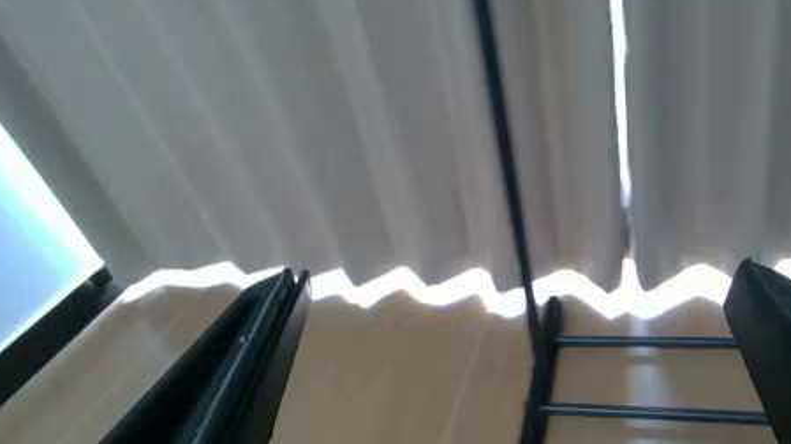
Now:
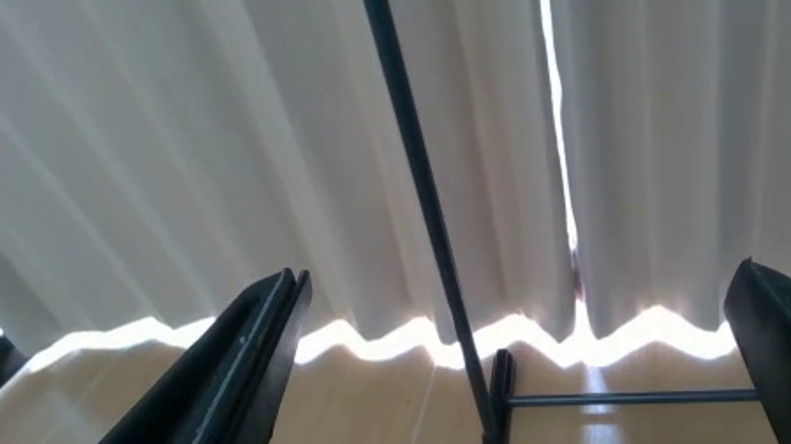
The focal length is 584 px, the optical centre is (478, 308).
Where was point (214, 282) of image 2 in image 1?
[291, 234]
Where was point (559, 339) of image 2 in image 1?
[607, 290]
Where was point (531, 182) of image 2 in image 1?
[590, 137]
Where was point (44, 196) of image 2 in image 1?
[150, 141]
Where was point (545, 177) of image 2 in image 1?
[604, 132]
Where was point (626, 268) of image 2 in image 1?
[674, 223]
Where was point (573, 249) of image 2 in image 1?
[625, 203]
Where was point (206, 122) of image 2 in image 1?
[301, 74]
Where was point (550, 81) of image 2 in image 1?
[615, 41]
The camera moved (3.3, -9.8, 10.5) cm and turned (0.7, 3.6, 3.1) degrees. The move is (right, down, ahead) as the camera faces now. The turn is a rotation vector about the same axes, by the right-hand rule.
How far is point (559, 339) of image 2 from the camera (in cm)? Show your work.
In image 1: (607, 290)
Lens distortion: small
Without the rotation = (607, 290) rotated by (-0.7, -3.6, -3.1) degrees = (568, 291)
Shift in y = 291 - 339 = -48 px
Pixels from centre = 291 - 308 = -17 px
Depth = (focal length * move down - pixels from centre * move ahead) / shift = (584 * (-9.8) - (-17) * 10.5) / (-48) = (-5723.2 - (-178.5)) / (-48) = -5544.7 / (-48) = 115.5 cm
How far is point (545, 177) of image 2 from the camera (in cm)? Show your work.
In image 1: (604, 132)
Lens distortion: small
Without the rotation = (604, 132) rotated by (-0.7, -3.6, -3.1) degrees = (556, 136)
Shift in y = 136 - 177 = -41 px
Pixels from centre = 136 - 308 = -172 px
Depth = (focal length * move down - pixels from centre * move ahead) / shift = (584 * (-9.8) - (-172) * 10.5) / (-41) = (-5723.2 - (-1806)) / (-41) = -3917.2 / (-41) = 95.5 cm
